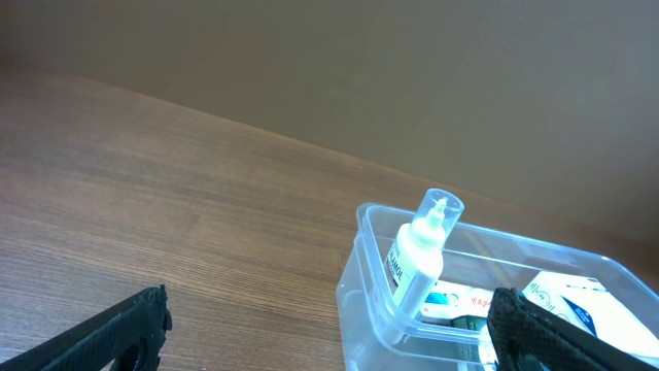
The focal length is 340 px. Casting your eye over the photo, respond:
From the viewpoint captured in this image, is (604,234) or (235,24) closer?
(235,24)

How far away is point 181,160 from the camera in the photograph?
17.49 inches

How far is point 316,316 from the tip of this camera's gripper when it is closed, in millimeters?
223

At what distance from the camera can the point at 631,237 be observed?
74.8 centimetres

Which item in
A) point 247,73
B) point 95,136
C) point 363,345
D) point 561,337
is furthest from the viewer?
point 247,73

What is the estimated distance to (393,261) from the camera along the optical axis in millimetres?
266

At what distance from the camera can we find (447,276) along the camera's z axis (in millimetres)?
364

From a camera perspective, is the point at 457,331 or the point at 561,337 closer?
the point at 561,337

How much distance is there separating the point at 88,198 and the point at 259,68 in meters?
0.33

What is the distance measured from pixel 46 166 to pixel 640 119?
91.0cm

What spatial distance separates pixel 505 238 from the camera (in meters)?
0.34

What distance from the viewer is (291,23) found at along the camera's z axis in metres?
0.52

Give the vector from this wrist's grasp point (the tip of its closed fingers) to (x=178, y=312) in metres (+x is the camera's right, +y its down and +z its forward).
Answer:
(-0.119, 0.066, 0.167)

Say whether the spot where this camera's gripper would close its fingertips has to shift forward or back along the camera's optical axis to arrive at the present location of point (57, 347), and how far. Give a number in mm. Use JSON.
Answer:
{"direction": "back", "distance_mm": 34}

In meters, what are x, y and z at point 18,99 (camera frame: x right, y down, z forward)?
(-0.417, -0.116, 0.442)

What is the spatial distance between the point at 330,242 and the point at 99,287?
0.23 m

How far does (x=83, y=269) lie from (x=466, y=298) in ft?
1.14

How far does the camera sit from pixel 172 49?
21.27 inches

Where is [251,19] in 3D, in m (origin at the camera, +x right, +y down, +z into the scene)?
(-0.122, -0.261, 0.518)

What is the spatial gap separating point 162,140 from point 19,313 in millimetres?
290

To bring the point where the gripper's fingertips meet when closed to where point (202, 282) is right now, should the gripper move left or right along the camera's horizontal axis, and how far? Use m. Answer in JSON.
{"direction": "left", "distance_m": 0.111}

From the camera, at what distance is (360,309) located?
0.836 feet

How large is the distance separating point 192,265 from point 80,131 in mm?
271

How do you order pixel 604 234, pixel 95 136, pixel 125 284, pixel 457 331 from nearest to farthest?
pixel 457 331
pixel 125 284
pixel 95 136
pixel 604 234

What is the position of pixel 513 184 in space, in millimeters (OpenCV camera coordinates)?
(371, -3, 675)

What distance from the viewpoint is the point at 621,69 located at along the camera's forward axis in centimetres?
55.9

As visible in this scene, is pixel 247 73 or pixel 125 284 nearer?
pixel 125 284
